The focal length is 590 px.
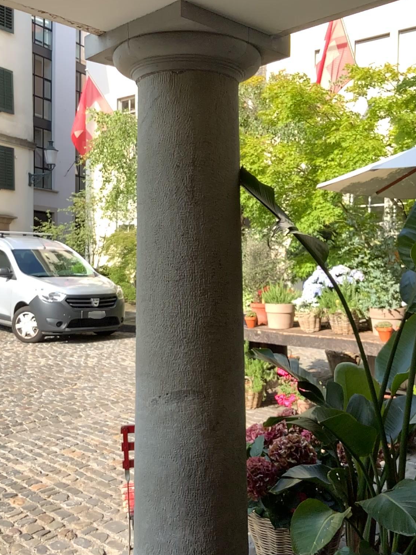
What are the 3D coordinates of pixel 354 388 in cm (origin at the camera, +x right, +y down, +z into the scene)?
(52, 40, 212)

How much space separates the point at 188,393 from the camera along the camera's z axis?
1871 mm

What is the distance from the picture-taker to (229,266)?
193 centimetres

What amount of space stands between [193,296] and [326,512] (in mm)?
754

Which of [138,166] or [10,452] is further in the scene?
[10,452]

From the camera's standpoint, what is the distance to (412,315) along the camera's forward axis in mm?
2204

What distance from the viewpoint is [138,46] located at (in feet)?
6.08

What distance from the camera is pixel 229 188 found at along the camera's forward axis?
1931 mm

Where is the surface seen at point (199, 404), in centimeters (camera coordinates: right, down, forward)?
(-3, 40, 187)

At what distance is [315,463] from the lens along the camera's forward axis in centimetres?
236

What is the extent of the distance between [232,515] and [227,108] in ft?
4.35

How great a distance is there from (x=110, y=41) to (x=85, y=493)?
271 centimetres

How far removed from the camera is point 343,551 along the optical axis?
6.71 ft

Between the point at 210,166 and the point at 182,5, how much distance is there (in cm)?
46

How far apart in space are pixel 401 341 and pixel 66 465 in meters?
2.70

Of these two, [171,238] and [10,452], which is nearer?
[171,238]

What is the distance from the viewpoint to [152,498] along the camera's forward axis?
1.92 meters

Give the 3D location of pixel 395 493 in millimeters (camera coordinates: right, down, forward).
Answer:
(558, 641, 1754)

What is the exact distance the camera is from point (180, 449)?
187cm

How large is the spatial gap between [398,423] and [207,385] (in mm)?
693
